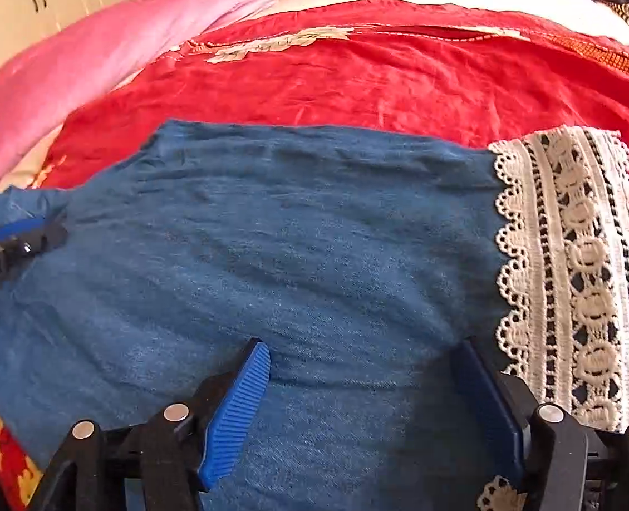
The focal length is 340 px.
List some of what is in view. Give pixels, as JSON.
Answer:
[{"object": "white lace hem", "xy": [578, 275]}]

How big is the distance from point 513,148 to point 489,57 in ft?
0.629

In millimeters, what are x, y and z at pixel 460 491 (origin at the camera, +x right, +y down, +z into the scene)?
(38, 66, 73)

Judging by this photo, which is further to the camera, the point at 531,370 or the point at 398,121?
the point at 398,121

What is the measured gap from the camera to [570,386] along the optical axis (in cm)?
7.7

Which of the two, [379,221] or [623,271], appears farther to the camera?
[379,221]

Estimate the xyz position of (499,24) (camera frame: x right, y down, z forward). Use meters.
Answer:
(0.236, -0.319, 0.337)

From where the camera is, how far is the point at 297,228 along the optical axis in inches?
5.58

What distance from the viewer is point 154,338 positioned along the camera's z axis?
0.413 ft

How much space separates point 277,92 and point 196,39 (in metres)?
0.452

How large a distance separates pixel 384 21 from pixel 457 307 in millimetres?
450

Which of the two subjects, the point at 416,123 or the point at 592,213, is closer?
the point at 592,213

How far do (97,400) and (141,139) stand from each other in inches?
9.35

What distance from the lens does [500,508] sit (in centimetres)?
6.5

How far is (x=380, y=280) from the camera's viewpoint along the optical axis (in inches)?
4.72

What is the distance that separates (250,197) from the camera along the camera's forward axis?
0.165 meters

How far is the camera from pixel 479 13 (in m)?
0.392

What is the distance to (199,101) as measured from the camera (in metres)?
0.290
